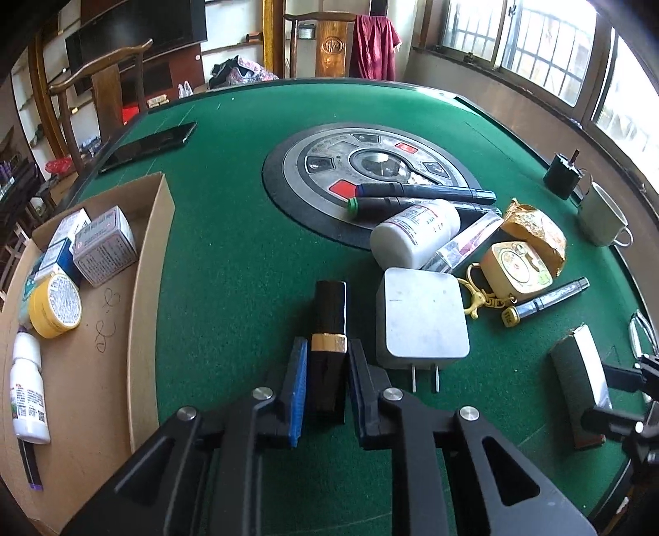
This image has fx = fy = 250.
distance camera the spot at (311, 223)
(Unit: centimetres)
17.6 cm
Distance of the spot at (325, 167) relative to the spot at (113, 346) (centimetres)?
22.1 cm
Give the depth of the spot at (264, 213) relative to the camera. (Unit: centimetres)
18.1 cm
Which one is more in the foreground, the spot at (325, 167) or the spot at (113, 346)?
The spot at (113, 346)
